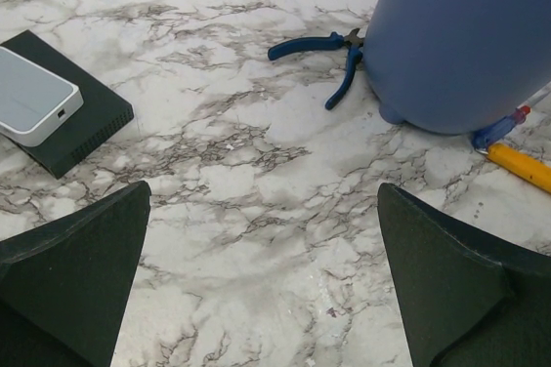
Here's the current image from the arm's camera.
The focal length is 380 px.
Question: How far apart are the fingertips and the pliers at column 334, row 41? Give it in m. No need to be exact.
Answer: The gap is 0.41 m.

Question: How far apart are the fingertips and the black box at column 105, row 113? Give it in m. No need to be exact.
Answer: The gap is 0.30 m.

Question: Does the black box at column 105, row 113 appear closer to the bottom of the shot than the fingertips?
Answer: No.

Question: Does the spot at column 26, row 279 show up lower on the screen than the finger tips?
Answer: Yes.

